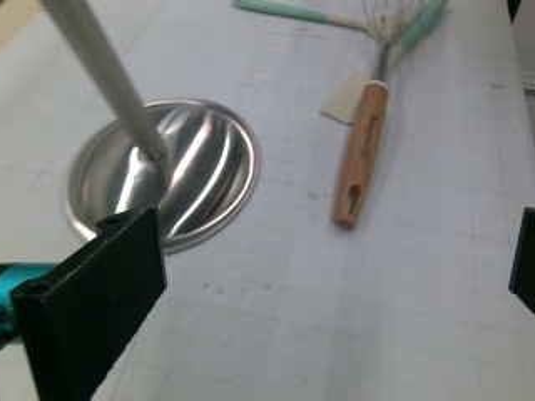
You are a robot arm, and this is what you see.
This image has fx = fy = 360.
camera proximity the whisk vs the wooden handle seen at (368,121): wooden handle
the wooden handle seen at (368,121) measured width (meters): 0.021
the mint-green handle seen at (425,24) z-depth (meters): 0.353
